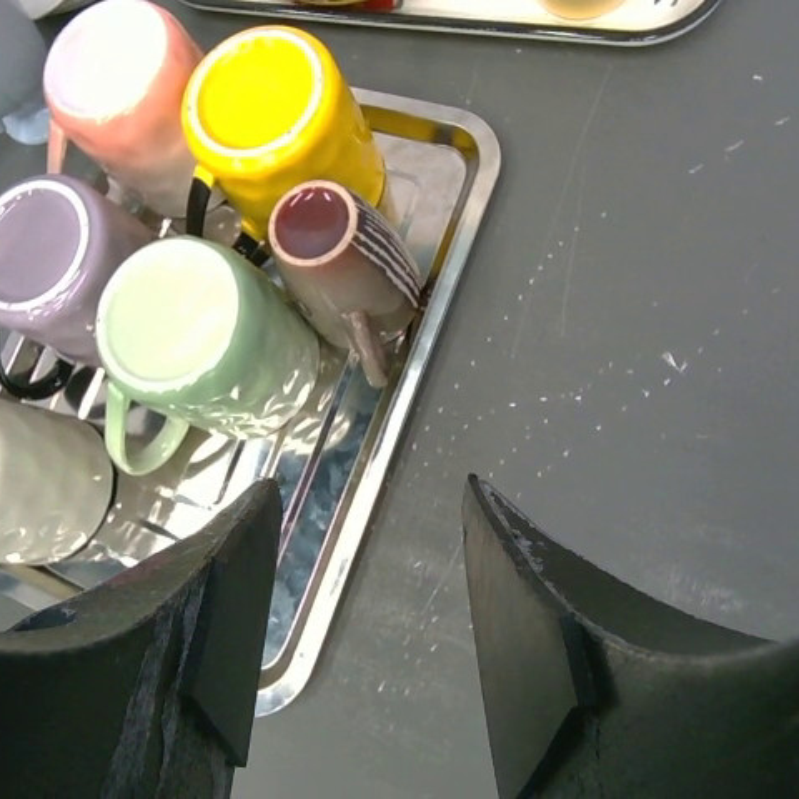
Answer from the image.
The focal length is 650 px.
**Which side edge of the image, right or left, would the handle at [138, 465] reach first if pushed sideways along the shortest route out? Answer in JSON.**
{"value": "left"}

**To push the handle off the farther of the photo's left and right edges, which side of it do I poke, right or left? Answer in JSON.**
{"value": "left"}

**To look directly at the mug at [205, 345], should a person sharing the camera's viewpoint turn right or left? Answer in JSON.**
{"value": "left"}

